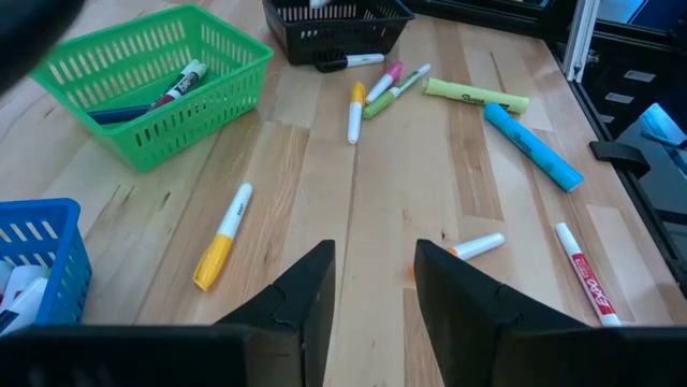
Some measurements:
Find the depth of the surface at (413, 186).
(A) 12.0 inches (B) 19.9 inches (C) 33.0 inches (D) 7.2 inches

(A)

Depth of the surface at (520, 243) from the viewer?
(A) 11.1 inches (B) 17.5 inches

(A)

Give the depth of the surface at (442, 291) relative to the camera.
(A) 3.3 inches (B) 1.8 inches

(A)

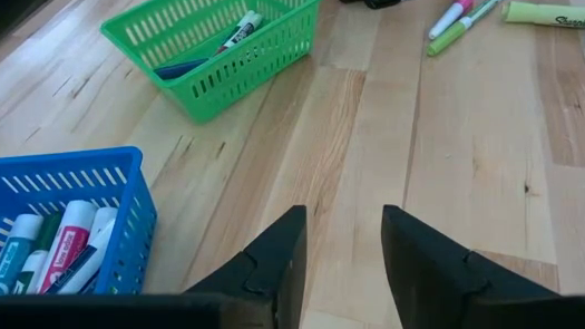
Find the depth of the surface at (57, 34).
(A) 25.5 inches (B) 15.8 inches

(B)

Depth of the surface at (383, 18) from the viewer?
(A) 7.4 inches (B) 13.8 inches

(B)

Give the depth of the surface at (155, 258) relative to the camera.
(A) 5.8 inches (B) 9.1 inches (C) 3.7 inches (D) 14.4 inches

(B)

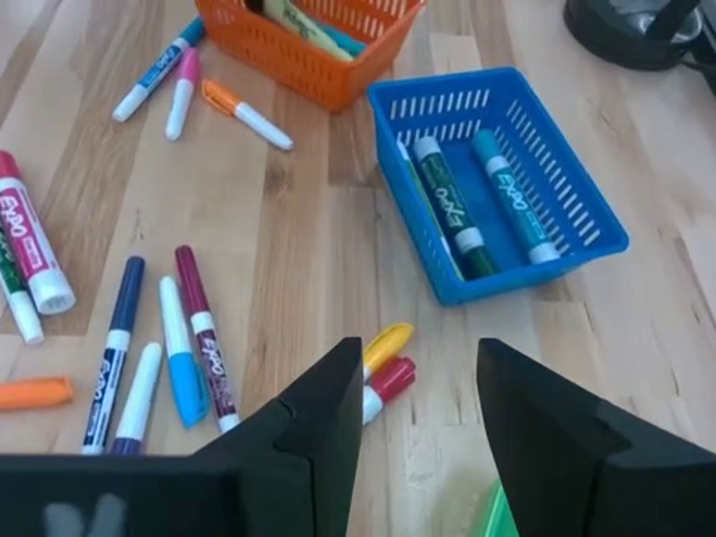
Find the depth of the surface at (316, 254).
(A) 24.8 inches (B) 12.2 inches

(B)

Depth of the surface at (595, 63) from the viewer?
(A) 17.4 inches (B) 11.4 inches

(A)

Give the depth of the surface at (333, 178) relative to the camera.
(A) 9.1 inches (B) 13.5 inches

(B)

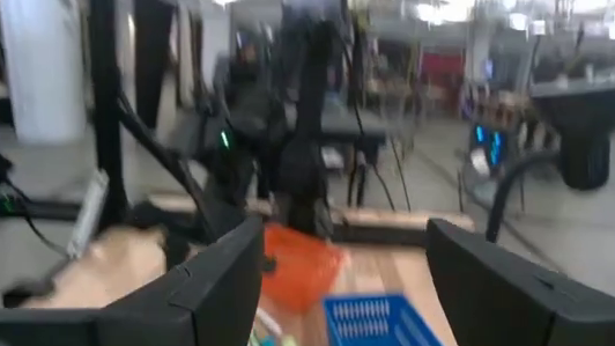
Find the depth of the surface at (598, 199).
(A) 323.1 inches (B) 153.5 inches

(B)

Depth of the surface at (394, 344) from the viewer?
(A) 10.2 inches (B) 18.9 inches

(B)

Give the depth of the surface at (488, 48) relative to the camera.
(A) 320.8 inches (B) 171.0 inches

(B)

